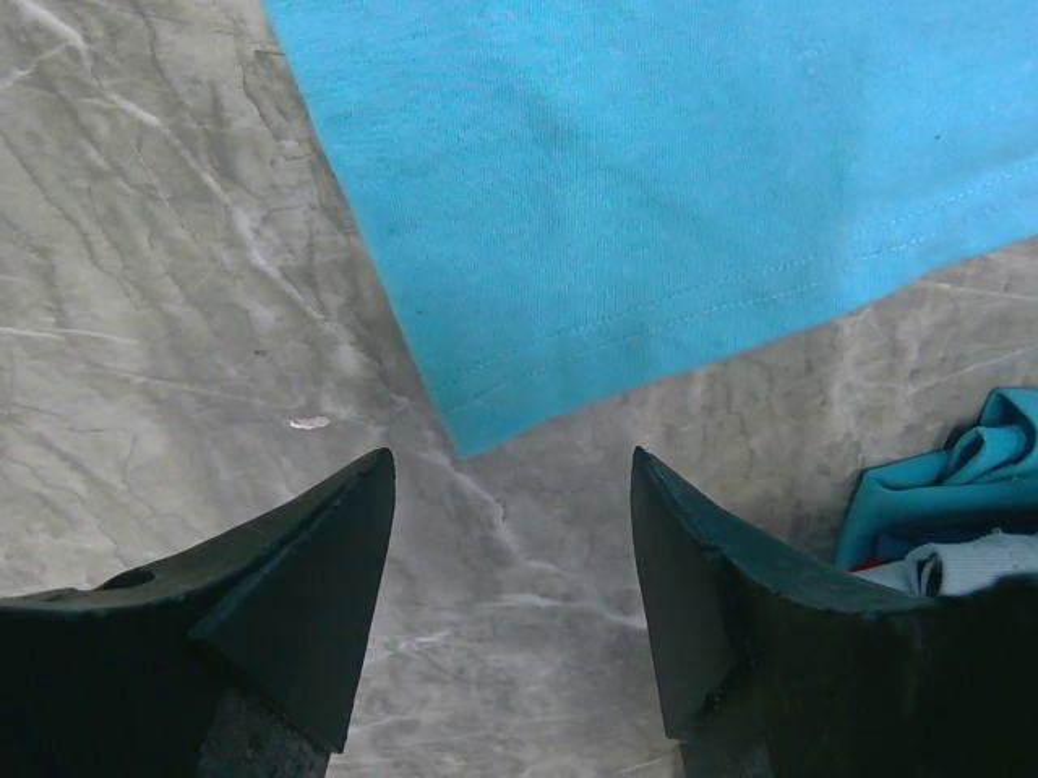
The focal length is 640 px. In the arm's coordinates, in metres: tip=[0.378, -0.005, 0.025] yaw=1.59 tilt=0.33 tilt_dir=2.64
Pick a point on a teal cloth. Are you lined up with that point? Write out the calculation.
Teal cloth: at (982, 477)
Where the gripper would land: (504, 443)
Offset right in the image ≈ 0.134 m
Offset up in the image ≈ -0.023 m
Image right, in the arm's axes = (cos(yaw), sin(yaw)) = (cos(1.59), sin(1.59)) = (-0.019, 1.000)
Image up, in the arm's axes = (-sin(yaw), cos(yaw)) = (-1.000, -0.019)
Move = offset right × image right + offset up × image up = 0.134 × (-0.019, 1.000) + (-0.023) × (-1.000, -0.019) = (0.020, 0.134) m
Target = tip + move = (0.378, -0.005) + (0.020, 0.134) = (0.398, 0.129) m
Distance to move = √(0.020² + 0.134²) = 0.135 m
Lined up (within 0.02 m)? 0.135 ≥ 0.02, so no
